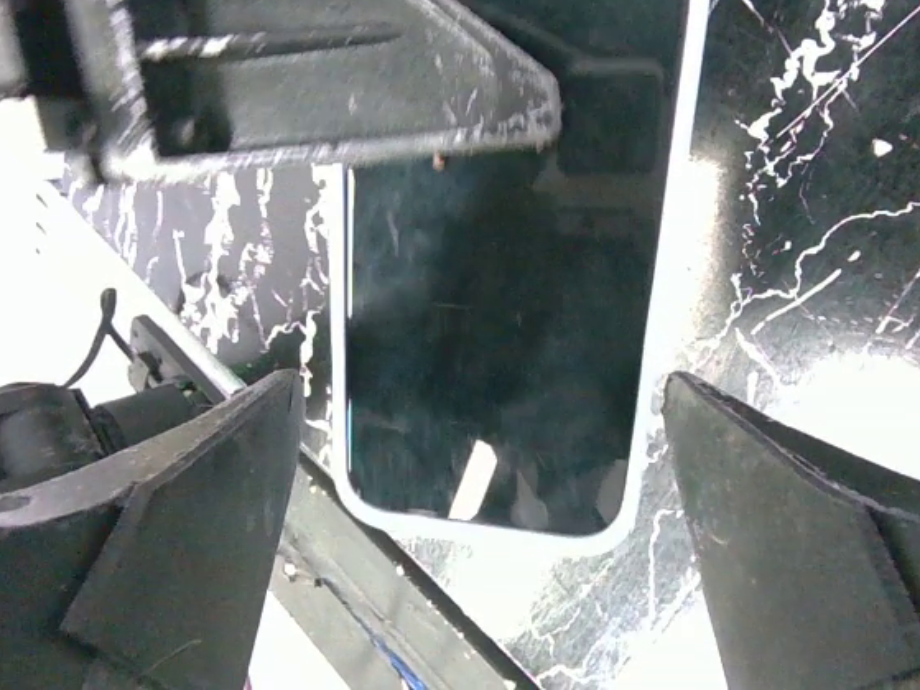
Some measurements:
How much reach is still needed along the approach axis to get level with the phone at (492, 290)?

1.3cm.

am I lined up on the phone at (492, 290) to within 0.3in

No.

